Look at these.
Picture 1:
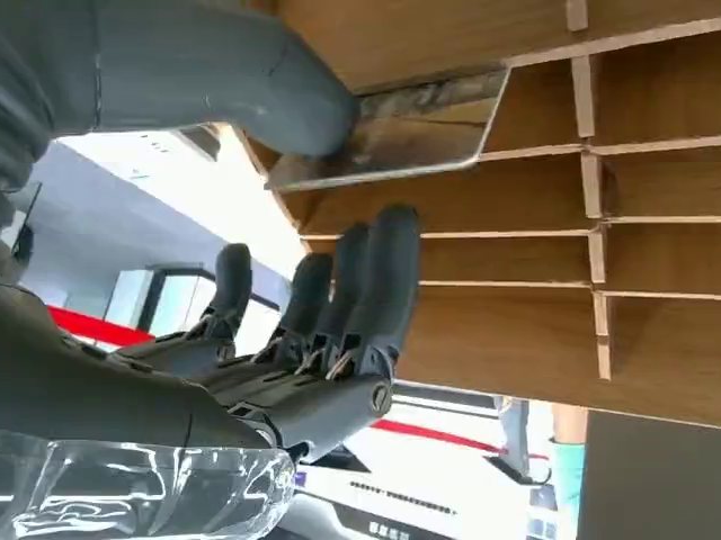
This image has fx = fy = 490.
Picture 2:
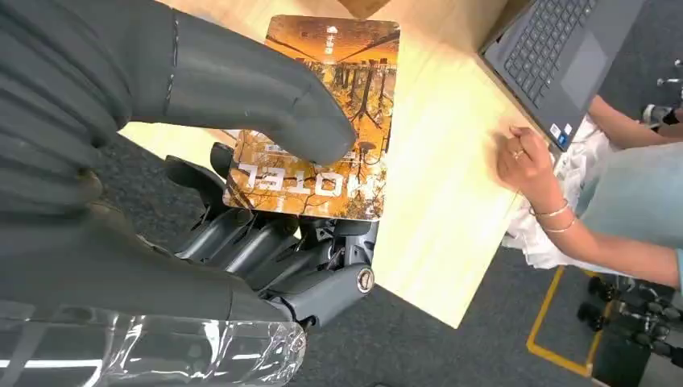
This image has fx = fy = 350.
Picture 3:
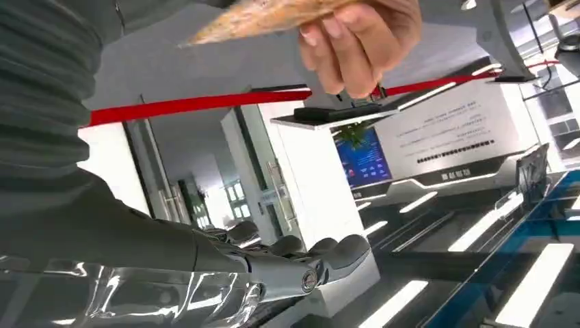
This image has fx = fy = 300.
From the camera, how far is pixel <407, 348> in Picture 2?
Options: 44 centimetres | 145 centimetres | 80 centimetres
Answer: 145 centimetres
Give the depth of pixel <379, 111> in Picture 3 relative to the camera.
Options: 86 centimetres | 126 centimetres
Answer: 126 centimetres
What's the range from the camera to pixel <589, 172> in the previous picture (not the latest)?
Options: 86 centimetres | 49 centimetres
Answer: 86 centimetres
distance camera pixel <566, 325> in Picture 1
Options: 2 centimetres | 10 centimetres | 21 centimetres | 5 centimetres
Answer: 21 centimetres
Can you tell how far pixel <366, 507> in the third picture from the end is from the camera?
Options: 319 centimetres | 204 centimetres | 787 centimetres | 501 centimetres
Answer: 787 centimetres
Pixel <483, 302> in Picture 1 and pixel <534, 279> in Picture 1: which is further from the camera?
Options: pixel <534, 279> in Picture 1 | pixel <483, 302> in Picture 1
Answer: pixel <483, 302> in Picture 1
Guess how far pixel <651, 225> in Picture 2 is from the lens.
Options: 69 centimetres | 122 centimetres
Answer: 69 centimetres
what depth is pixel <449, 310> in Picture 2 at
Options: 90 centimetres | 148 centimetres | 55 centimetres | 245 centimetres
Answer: 55 centimetres
